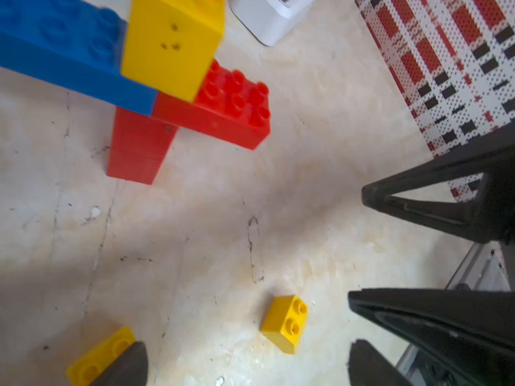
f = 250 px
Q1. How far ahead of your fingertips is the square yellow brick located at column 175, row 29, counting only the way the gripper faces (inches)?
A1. 1.9

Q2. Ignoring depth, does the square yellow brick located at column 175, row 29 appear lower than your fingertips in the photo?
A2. no

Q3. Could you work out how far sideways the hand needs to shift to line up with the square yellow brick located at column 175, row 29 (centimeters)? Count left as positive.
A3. 2.7

